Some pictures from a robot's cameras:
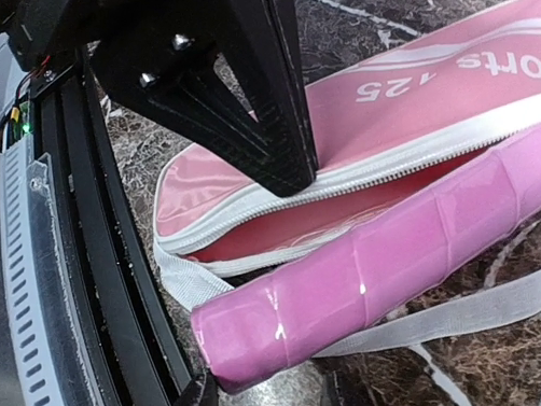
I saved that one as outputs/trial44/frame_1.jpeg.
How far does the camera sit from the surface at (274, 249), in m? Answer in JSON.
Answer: {"estimate_m": 0.157}
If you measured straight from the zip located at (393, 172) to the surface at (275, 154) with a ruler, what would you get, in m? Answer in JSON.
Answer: {"estimate_m": 0.040}
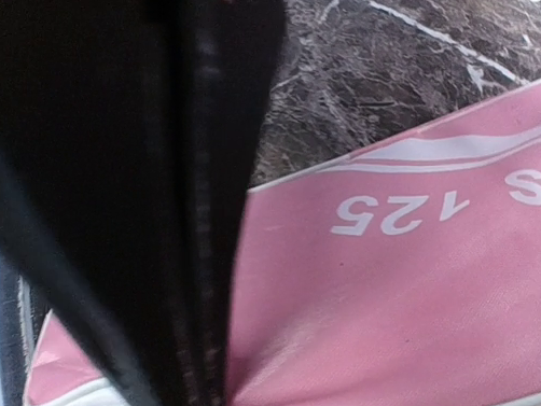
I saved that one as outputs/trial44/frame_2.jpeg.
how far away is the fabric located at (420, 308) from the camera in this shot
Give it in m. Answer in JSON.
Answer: {"estimate_m": 0.084}
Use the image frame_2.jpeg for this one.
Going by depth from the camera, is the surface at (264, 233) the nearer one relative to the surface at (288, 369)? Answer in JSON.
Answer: {"estimate": false}
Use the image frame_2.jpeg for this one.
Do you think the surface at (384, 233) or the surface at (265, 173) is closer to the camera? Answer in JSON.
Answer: {"estimate": "surface at (384, 233)"}
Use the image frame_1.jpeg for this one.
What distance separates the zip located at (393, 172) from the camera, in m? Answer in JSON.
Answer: {"estimate_m": 0.121}
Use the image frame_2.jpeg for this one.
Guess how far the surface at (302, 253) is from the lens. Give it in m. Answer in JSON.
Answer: {"estimate_m": 0.112}
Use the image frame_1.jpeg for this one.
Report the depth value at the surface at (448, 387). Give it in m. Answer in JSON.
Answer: {"estimate_m": 0.130}
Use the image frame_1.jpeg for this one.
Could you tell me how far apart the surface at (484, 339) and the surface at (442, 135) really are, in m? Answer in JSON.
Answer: {"estimate_m": 0.090}
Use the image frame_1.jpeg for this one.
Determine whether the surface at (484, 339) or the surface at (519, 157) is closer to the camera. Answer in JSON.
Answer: {"estimate": "surface at (519, 157)"}
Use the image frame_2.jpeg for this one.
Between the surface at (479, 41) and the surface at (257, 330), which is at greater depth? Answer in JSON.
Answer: {"estimate": "surface at (479, 41)"}
